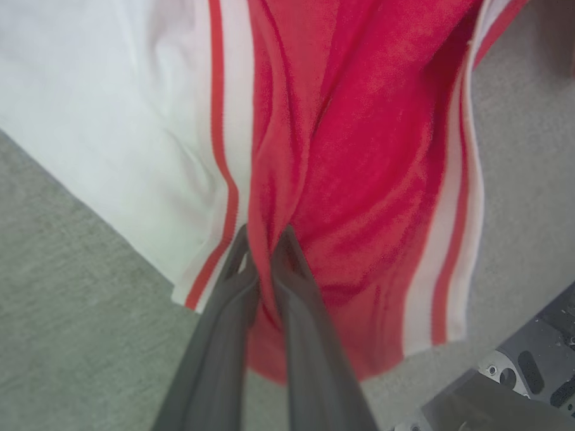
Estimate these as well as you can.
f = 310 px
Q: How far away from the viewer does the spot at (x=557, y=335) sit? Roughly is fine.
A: about 43 centimeters
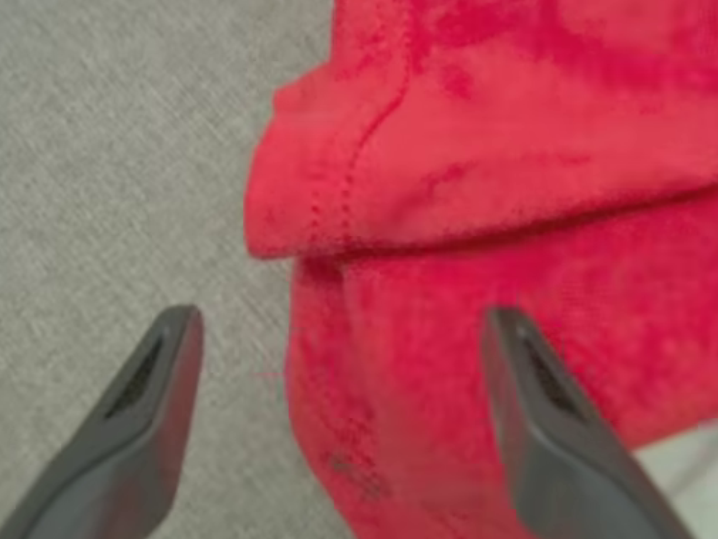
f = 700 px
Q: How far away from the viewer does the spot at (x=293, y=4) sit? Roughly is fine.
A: about 17 centimeters
